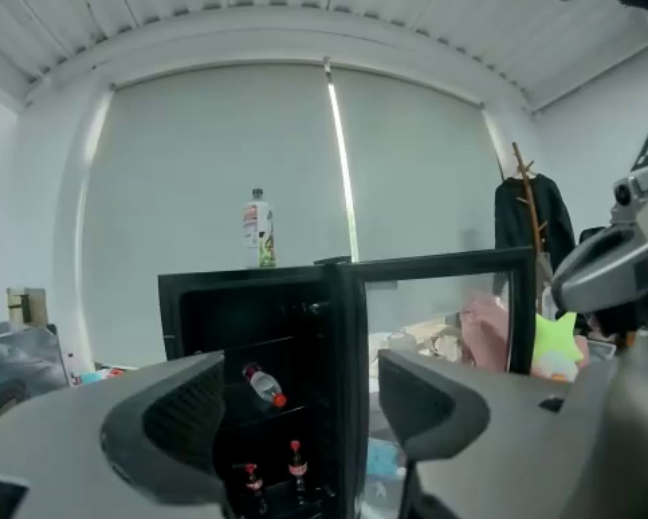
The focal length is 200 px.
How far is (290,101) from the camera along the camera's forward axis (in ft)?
3.746

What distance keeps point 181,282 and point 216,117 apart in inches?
50.50

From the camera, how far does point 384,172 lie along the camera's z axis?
1.267 meters

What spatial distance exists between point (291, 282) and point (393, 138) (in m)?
1.395

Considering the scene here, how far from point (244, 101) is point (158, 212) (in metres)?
0.918

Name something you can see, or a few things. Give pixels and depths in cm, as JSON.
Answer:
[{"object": "green label", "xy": [258, 231], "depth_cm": 49.4}, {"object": "red cap", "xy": [279, 401], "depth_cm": 46.7}]

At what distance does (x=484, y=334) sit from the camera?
0.694m

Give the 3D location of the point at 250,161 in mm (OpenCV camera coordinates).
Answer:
(-433, -585, 1079)

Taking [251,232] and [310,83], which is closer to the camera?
[251,232]

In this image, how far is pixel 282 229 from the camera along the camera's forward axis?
111.1 cm

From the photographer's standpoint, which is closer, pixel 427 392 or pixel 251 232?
pixel 427 392

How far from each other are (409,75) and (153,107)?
6.774 ft

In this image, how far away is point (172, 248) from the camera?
3.168ft

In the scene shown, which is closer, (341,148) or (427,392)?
(427,392)

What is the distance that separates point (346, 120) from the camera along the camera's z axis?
1.220 meters

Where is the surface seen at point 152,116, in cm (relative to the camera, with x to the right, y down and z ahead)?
(-116.9, -99.6, 92.6)

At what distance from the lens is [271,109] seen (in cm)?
111.4

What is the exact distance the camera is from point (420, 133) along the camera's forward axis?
136.4 centimetres
